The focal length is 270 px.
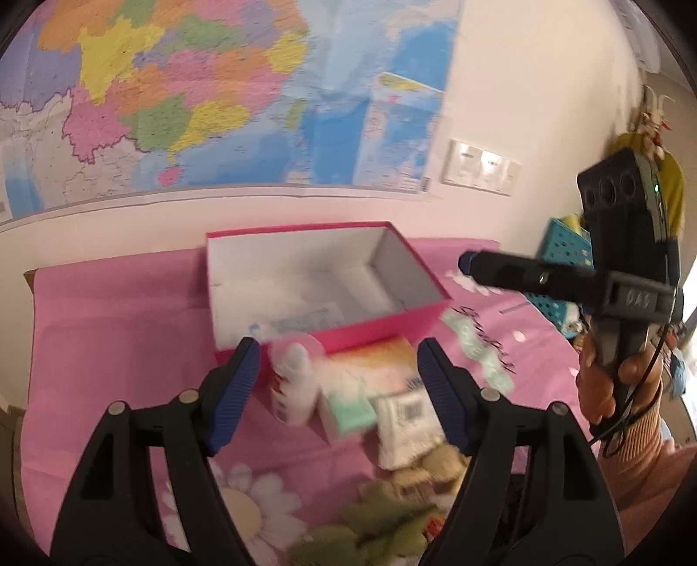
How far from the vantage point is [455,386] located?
74 millimetres

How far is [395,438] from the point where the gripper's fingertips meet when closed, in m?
0.159

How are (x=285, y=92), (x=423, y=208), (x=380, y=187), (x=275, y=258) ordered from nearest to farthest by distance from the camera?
(x=285, y=92)
(x=275, y=258)
(x=380, y=187)
(x=423, y=208)

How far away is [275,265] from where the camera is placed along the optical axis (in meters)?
0.395

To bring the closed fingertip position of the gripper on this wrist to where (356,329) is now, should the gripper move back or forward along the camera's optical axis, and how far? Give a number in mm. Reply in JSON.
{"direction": "forward", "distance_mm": 135}

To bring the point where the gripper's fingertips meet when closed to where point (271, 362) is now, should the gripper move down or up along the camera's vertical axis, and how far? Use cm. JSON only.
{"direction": "down", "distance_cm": 3.3}

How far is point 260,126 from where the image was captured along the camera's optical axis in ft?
0.981

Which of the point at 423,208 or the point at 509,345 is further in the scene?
the point at 423,208

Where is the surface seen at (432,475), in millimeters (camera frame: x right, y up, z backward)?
(94, -198, -196)

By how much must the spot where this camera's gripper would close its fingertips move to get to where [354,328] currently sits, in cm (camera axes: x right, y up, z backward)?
(1.7, -1.9, -13.2)

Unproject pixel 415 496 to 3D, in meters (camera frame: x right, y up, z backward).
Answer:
(0.076, -0.217, -0.186)

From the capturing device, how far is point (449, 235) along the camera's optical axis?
1.817ft

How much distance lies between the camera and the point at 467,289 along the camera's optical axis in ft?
1.661

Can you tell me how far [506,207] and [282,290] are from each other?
0.570 meters

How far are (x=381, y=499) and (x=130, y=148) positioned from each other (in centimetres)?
47.8

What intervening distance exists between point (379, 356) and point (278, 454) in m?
0.152

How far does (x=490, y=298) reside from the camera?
49.2 centimetres

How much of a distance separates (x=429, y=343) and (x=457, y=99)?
0.446 meters

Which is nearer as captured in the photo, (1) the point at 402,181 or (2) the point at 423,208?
(1) the point at 402,181

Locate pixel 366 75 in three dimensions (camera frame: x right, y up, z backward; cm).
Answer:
(4.0, 27.5, -29.5)

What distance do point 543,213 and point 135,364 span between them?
3.395 ft

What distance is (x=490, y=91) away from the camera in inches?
13.89

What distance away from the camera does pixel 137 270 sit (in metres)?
0.323

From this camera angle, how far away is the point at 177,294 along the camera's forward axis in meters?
0.356

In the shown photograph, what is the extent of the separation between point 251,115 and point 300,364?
297mm

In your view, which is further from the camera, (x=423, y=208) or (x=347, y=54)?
(x=423, y=208)

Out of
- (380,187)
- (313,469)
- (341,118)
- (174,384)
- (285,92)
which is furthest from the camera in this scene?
(380,187)
